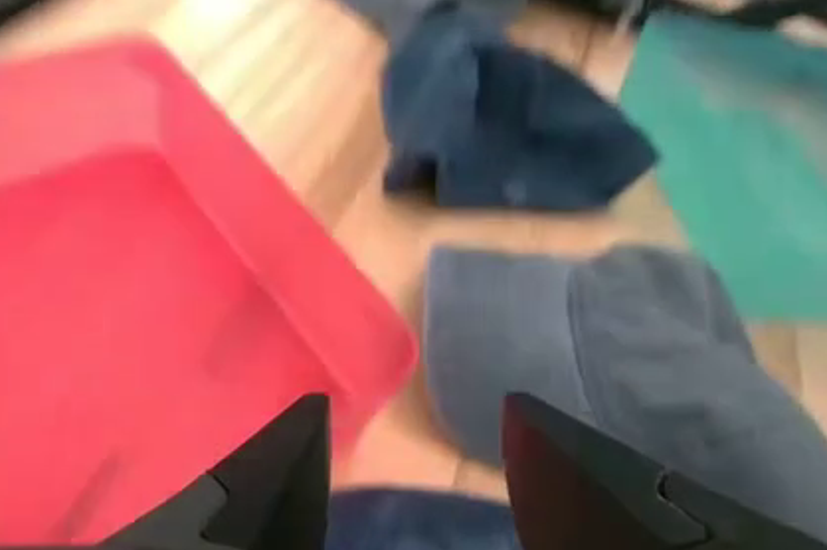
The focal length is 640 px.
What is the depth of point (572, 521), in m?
0.079
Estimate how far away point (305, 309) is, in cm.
33.8
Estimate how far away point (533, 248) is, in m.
0.413
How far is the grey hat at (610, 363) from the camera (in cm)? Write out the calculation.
True size: about 18.3 cm
Opposite edges: (425, 320), (803, 409)
Size in the image = sqrt((803 - 425)^2 + (409 - 320)^2) = 388 px
Distance from the camera = focal length * true size / size in the image = 640 * 18.3 / 388 = 30.2 cm
